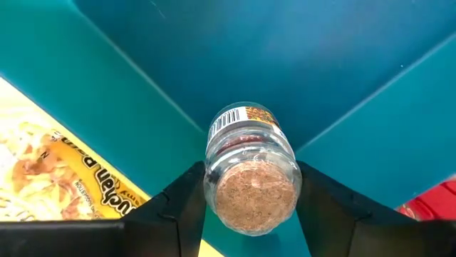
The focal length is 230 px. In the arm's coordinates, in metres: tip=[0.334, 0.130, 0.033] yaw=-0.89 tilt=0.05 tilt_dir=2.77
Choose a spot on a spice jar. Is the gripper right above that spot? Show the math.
Spice jar: pixel (252, 177)
Where the gripper would land: (251, 171)
Gap right in the image ≈ -0.001 m
Gap up in the image ≈ 0.013 m (as if seen from straight overhead; perspective puts the point's pixel below the landing spot)
Image right, in the arm's axes = (cos(yaw), sin(yaw)) = (cos(-0.89), sin(-0.89)) = (0.629, -0.777)
Image up, in the arm's axes = (-sin(yaw), cos(yaw)) = (0.777, 0.629)
Move = gap right × image right + gap up × image up = -0.001 × (0.629, -0.777) + 0.013 × (0.777, 0.629) = (0.009, 0.009) m
New position = tip + move = (0.334, 0.130) + (0.009, 0.009) = (0.343, 0.139) m
Distance to move = √(0.009² + 0.009²) = 0.013 m
Lined up (within 0.02 m)? 0.013 < 0.02, so yes
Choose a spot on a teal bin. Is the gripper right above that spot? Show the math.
Teal bin: pixel (132, 67)
Where the gripper would land: (251, 171)
Gap right in the image ≈ -0.071 m
Gap up in the image ≈ 0.044 m
Image right, in the arm's axes = (cos(yaw), sin(yaw)) = (cos(-0.89), sin(-0.89)) = (0.629, -0.777)
Image up, in the arm's axes = (-sin(yaw), cos(yaw)) = (0.777, 0.629)
Move = gap right × image right + gap up × image up = -0.071 × (0.629, -0.777) + 0.044 × (0.777, 0.629) = (-0.010, 0.083) m
New position = tip + move = (0.334, 0.130) + (-0.010, 0.083) = (0.324, 0.213) m
Distance to move = √((-0.010)² + 0.083²) = 0.084 m
Lined up (within 0.02 m)? 0.084 ≥ 0.02, so no
